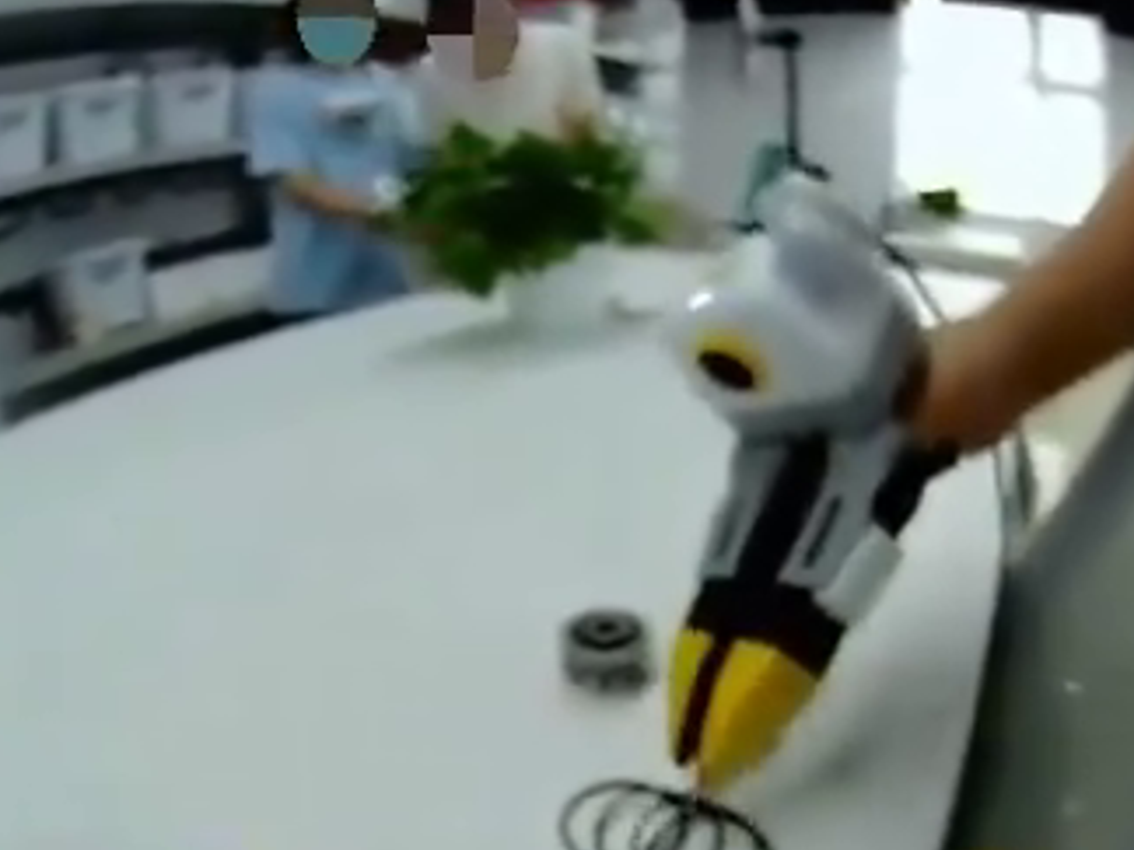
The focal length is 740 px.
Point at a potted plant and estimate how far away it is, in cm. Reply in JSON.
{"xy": [519, 204], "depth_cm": 85.4}
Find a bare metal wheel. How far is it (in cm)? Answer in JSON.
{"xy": [603, 648], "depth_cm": 31.6}
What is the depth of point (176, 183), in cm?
226.4
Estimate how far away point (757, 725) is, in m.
0.231
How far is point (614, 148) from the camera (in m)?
0.883
